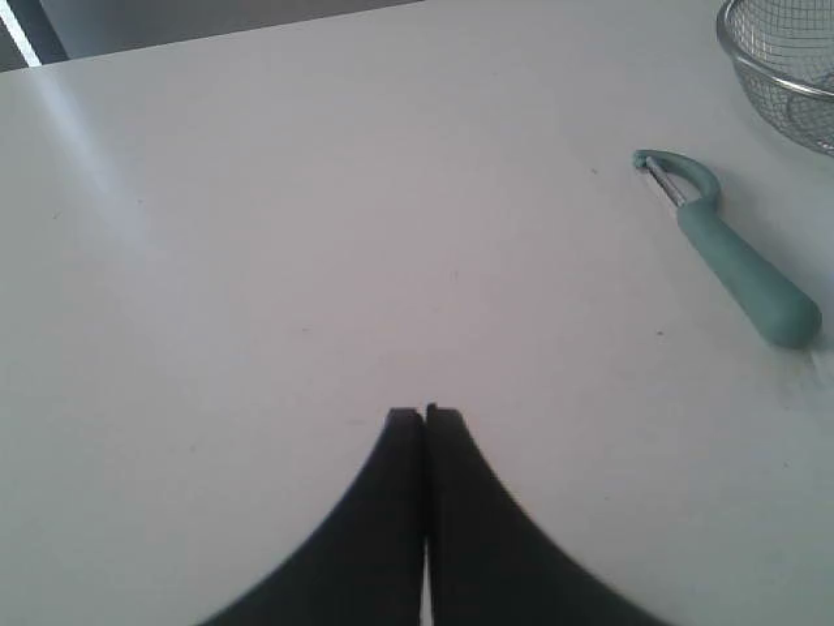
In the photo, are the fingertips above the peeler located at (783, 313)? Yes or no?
no
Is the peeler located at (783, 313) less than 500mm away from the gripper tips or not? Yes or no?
yes
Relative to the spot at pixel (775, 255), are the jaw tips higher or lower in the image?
lower
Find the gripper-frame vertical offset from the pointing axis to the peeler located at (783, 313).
down: 36mm
